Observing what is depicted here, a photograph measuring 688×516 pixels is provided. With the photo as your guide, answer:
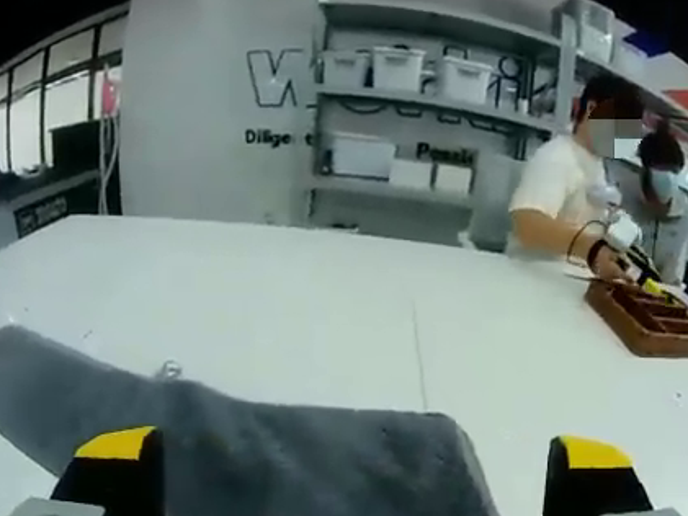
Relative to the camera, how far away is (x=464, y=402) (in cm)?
37.6

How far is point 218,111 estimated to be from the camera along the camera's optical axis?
2395mm

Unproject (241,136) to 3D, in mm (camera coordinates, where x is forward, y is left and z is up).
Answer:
(2471, 788, 948)

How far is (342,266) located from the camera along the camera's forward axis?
0.73 meters

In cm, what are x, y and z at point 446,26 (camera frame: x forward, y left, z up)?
(180.1, -65.7, 151.0)

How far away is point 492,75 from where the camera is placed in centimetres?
216.4

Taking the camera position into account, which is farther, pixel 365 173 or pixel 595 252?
pixel 365 173

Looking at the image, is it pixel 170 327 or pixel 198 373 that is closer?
pixel 198 373

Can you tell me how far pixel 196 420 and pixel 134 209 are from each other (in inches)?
114.45

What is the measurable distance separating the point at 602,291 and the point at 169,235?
1.08 meters

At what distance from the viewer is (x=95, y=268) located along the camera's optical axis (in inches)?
24.61

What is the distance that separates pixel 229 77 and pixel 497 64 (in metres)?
2.02

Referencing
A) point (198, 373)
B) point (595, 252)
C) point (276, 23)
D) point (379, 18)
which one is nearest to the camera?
point (198, 373)

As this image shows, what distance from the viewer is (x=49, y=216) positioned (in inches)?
71.30

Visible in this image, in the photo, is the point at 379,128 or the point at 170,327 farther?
the point at 379,128

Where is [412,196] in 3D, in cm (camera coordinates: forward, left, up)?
(197.3, -40.0, 36.0)

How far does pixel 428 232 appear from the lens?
8.342 ft

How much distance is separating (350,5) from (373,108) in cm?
84.1

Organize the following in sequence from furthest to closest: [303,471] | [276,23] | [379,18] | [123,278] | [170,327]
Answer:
[276,23] > [379,18] > [123,278] > [170,327] > [303,471]

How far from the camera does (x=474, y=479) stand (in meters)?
0.26

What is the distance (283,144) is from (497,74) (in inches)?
67.58

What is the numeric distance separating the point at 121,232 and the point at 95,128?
2.90 metres

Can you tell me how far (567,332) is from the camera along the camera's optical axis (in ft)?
1.78
